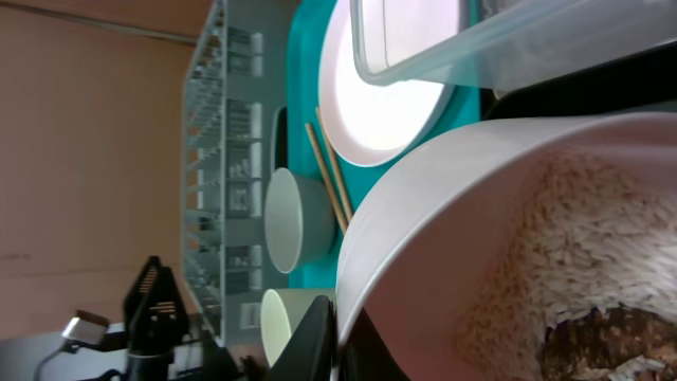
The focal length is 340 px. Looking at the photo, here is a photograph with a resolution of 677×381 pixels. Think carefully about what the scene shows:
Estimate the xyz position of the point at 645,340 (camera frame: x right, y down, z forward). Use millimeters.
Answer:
(105, 51, 116)

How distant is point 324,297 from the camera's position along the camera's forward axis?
9.2 centimetres

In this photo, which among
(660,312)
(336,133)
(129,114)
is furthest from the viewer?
(129,114)

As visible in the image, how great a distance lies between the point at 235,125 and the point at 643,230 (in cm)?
42.0

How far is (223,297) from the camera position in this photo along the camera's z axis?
430 millimetres

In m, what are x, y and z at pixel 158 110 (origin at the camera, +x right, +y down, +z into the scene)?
(-0.509, -0.225, 0.980)

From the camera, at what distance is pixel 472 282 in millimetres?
132

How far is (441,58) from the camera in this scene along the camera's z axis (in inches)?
4.82

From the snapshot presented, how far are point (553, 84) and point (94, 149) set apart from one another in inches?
41.25

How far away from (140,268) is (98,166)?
0.294m

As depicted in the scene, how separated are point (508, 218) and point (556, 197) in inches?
0.67

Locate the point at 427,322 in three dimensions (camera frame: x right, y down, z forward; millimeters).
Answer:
(35, 50, 129)

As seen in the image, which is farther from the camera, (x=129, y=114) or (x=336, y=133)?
(x=129, y=114)

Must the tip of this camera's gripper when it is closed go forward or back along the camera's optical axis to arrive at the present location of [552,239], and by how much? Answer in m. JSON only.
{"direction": "forward", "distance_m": 0.029}

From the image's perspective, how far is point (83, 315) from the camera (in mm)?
432

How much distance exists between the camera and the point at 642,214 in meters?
0.106

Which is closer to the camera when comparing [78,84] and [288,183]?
[288,183]

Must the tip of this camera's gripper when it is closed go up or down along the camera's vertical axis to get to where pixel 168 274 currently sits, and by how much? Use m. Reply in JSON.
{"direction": "down", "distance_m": 0.079}

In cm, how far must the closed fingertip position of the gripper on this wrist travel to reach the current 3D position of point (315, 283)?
34.0

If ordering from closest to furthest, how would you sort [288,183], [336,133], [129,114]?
[336,133] < [288,183] < [129,114]

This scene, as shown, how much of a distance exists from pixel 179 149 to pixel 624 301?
1055 millimetres

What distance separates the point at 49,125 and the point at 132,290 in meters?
0.634

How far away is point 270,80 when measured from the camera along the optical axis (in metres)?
0.464

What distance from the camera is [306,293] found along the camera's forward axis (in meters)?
0.316

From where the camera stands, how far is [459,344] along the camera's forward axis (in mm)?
131

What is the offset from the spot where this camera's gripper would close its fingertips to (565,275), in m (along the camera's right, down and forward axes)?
(0.084, -0.003, 0.029)

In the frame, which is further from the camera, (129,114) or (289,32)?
(129,114)
